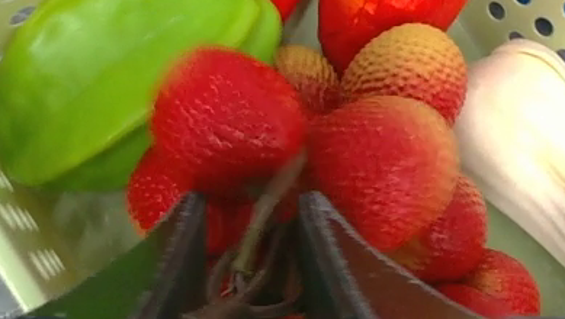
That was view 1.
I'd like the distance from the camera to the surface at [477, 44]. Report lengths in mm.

About 268 millimeters.

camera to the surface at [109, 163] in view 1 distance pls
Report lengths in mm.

About 177 millimeters.

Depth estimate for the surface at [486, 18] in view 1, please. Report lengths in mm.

About 259 millimeters.

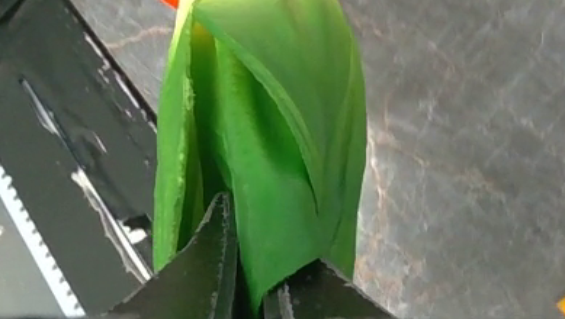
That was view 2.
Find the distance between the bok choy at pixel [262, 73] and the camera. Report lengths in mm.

About 130 millimeters.

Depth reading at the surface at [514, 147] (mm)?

About 342 millimeters.

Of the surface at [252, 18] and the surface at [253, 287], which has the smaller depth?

The surface at [253, 287].

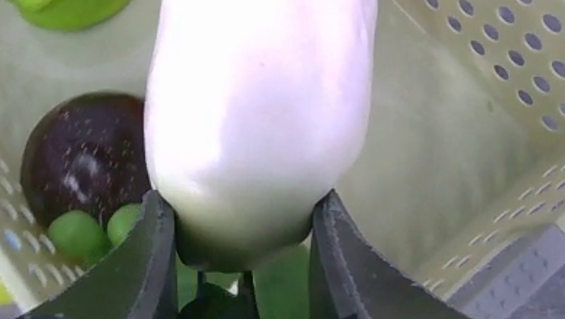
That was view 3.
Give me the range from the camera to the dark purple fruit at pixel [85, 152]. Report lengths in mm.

About 223 millimeters.

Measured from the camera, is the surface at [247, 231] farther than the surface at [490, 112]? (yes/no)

No.

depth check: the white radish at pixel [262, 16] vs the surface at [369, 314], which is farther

The white radish at pixel [262, 16].

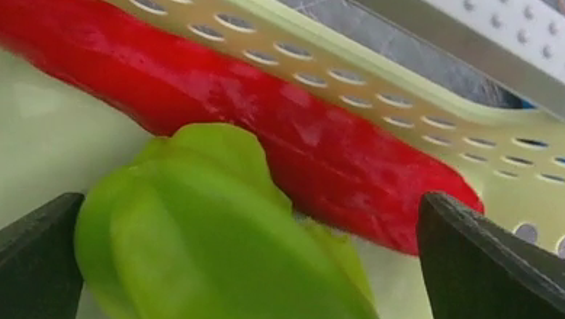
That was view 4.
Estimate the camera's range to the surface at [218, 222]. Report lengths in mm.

About 120 millimeters.

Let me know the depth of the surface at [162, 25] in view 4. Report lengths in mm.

About 135 millimeters.

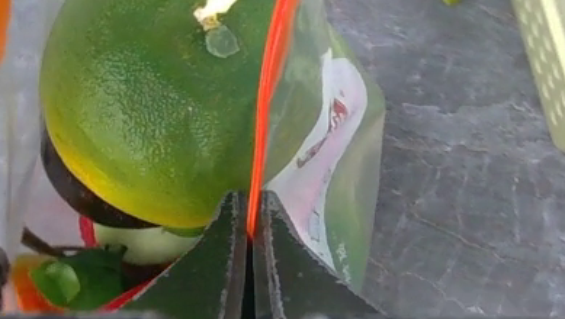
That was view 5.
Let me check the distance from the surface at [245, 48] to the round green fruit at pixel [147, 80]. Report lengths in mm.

About 24 millimeters.

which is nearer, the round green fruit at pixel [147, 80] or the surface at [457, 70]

The round green fruit at pixel [147, 80].

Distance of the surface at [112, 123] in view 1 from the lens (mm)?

About 171 millimeters.

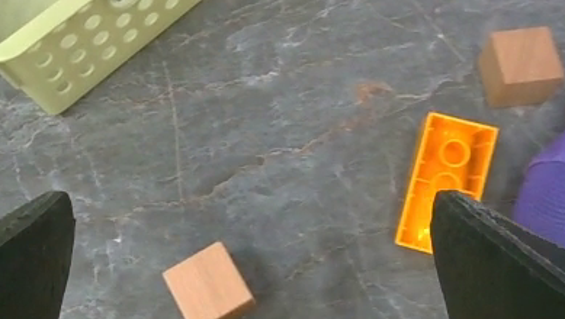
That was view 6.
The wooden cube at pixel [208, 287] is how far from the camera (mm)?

About 276 millimeters.

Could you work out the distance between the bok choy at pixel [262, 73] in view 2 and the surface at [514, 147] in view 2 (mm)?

About 249 millimeters.

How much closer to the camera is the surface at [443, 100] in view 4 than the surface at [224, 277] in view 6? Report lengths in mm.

135 millimeters.

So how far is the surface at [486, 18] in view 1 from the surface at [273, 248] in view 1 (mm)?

About 166 millimeters.

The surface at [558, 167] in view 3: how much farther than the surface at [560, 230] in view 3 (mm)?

About 67 millimeters.

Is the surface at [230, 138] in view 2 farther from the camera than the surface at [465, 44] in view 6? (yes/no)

No.

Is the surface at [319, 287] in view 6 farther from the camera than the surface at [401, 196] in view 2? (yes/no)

No.

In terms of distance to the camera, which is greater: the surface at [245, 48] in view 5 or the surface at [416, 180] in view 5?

The surface at [416, 180] in view 5.

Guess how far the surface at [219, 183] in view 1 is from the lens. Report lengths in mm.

About 139 millimeters.

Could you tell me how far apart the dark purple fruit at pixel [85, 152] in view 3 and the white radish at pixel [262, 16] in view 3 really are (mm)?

About 121 millimeters.

